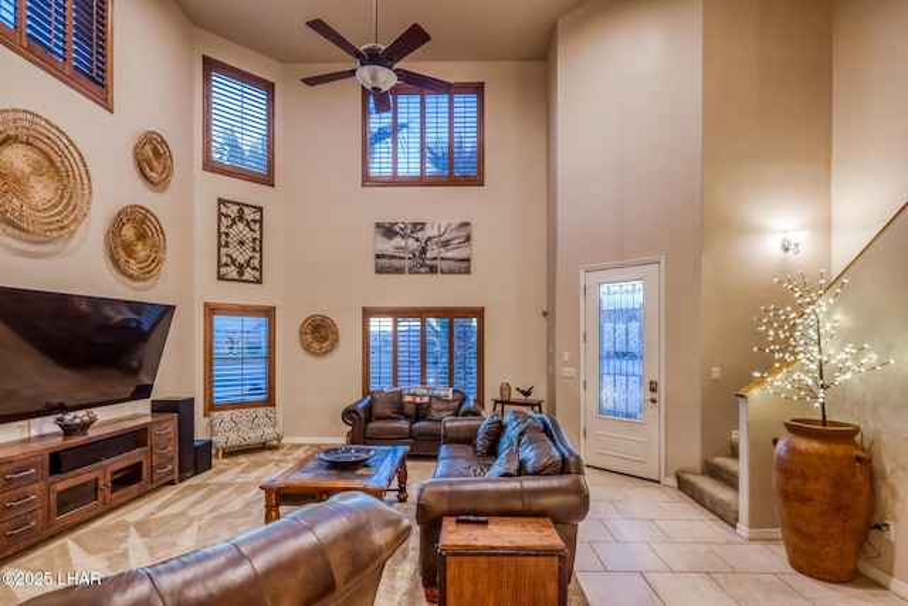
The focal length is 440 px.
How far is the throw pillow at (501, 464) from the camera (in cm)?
290.8
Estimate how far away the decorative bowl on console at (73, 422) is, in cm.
378.3
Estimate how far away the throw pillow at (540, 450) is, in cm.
284.8
